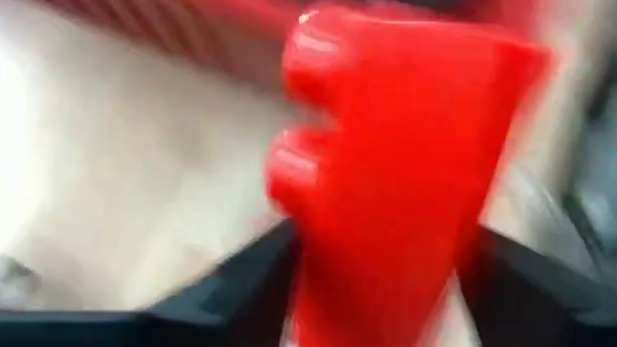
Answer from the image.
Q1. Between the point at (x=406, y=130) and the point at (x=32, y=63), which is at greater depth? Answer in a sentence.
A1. Depth comparison of the point at (x=406, y=130) and the point at (x=32, y=63): the farther is the point at (x=32, y=63).

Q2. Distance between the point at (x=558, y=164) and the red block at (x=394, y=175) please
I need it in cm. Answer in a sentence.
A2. distance from the point at (x=558, y=164) to the red block at (x=394, y=175) is roughly 39.6 centimeters

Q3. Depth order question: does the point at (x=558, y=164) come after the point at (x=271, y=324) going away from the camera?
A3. yep

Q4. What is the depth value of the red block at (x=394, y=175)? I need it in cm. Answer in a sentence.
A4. The image puts the red block at (x=394, y=175) at a depth of 8.3 centimeters.

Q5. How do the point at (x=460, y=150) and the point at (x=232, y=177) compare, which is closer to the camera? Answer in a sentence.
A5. Of the two, the point at (x=460, y=150) and the point at (x=232, y=177), the one nearest the camera is the point at (x=460, y=150).

